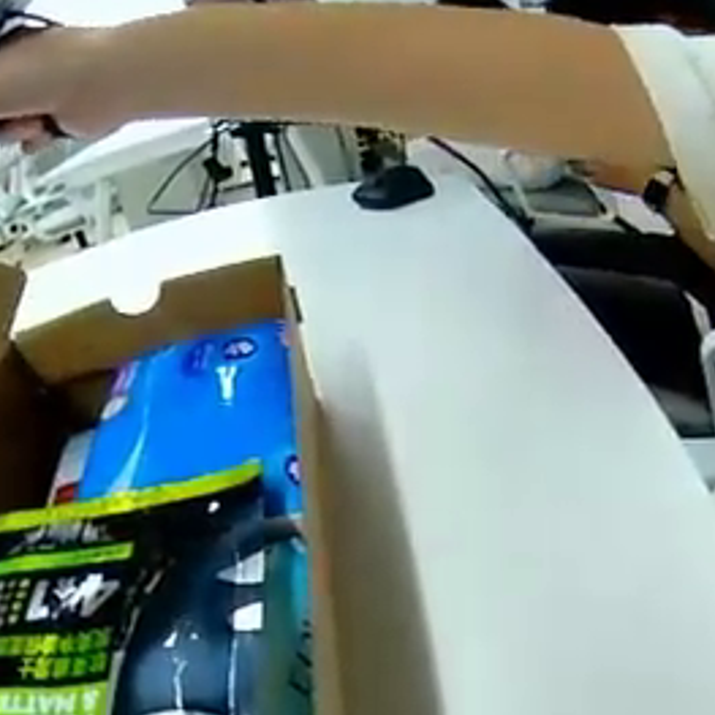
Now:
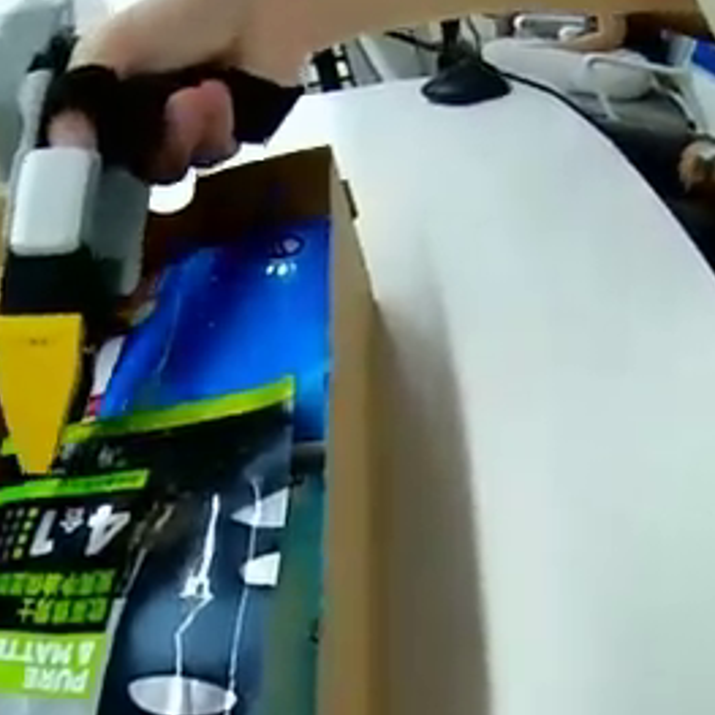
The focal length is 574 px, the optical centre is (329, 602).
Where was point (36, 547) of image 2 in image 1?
[31, 613]
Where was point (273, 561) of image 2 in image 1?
[257, 609]
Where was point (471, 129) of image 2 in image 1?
[400, 233]
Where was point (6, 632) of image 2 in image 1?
[7, 688]
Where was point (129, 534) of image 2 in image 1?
[121, 597]
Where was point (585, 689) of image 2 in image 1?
[533, 714]
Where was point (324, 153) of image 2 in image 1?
[275, 262]
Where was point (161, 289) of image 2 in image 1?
[129, 386]
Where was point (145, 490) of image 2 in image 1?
[132, 560]
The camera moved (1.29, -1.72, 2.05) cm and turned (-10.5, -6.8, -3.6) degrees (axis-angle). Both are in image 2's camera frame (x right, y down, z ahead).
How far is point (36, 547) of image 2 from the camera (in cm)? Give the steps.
Same point in image 1: (31, 613)
Lens distortion: too large to triangulate
Depth ~ 15.7 cm
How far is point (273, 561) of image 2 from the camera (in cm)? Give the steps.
Same point in image 1: (257, 609)
Lens distortion: small
Without the rotation = (257, 609) rotated by (10.5, 6.8, 3.6) degrees = (328, 501)
Disparity in y = 501 - 561 = -60 px
Pixels from centre = 501 - 602 = -101 px
Depth = (focal length * move down - pixels from centre * move ahead) / disparity = (574 * (-1.72) - (-101) * 2.05) / (-60) = (-987.28 - (-207.05)) / (-60) = -780.23 / (-60) = 13.0 cm
